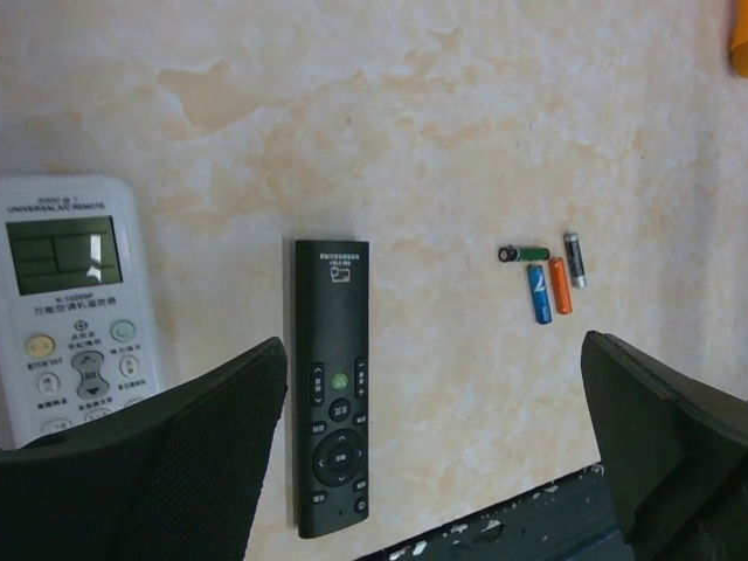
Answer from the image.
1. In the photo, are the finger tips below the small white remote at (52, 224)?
Yes.
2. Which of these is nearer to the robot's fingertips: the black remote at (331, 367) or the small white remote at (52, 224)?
The black remote.
